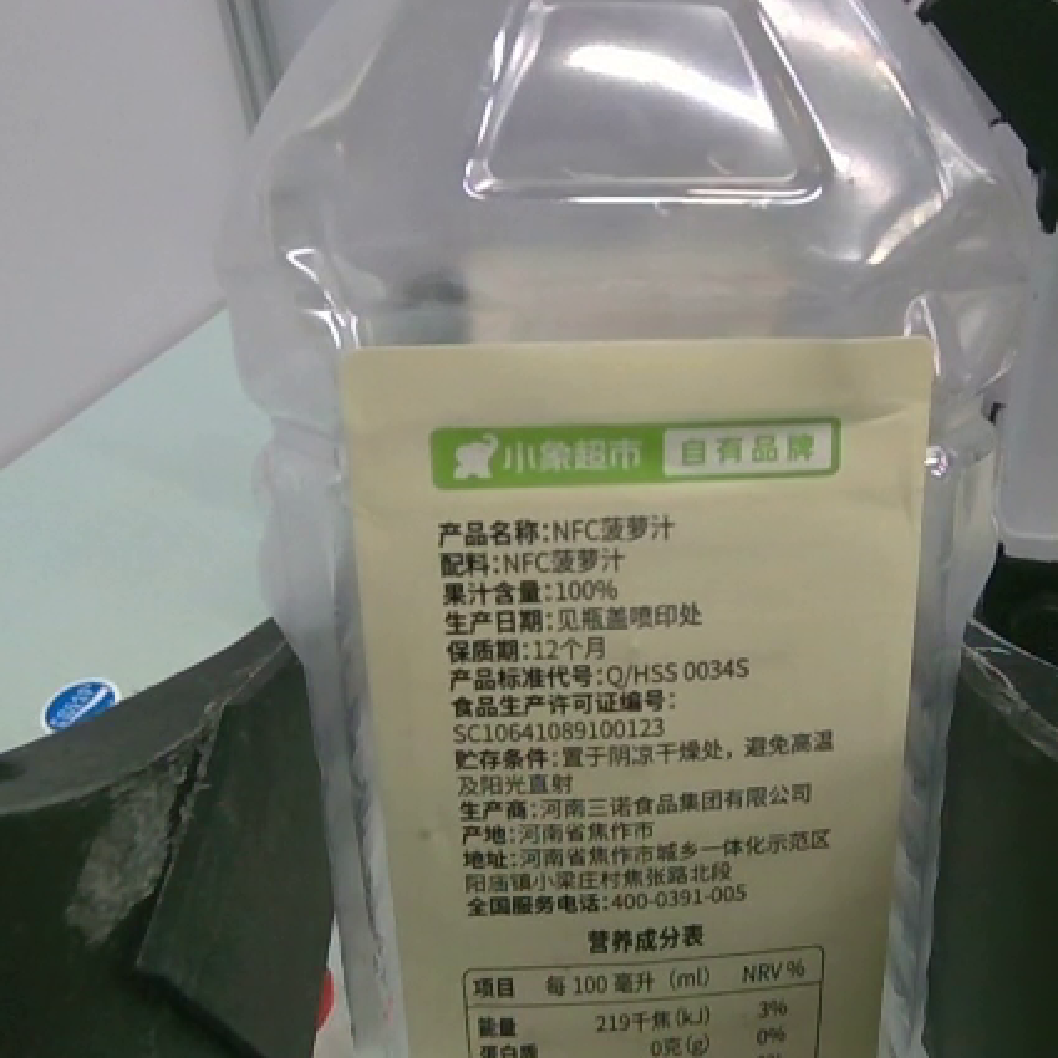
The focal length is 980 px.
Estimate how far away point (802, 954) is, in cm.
10.4
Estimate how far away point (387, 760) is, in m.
0.094
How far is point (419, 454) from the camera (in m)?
0.086
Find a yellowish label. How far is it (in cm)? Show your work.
Position in the image: (641, 553)
Edges: (374, 702), (907, 702)
Span in the image = 907 − 374 = 533 px
True span ≈ 5.3 cm
Distance from the camera = focal length × true span / span in the image = 980 × 5.3 / 533 = 9.7 cm
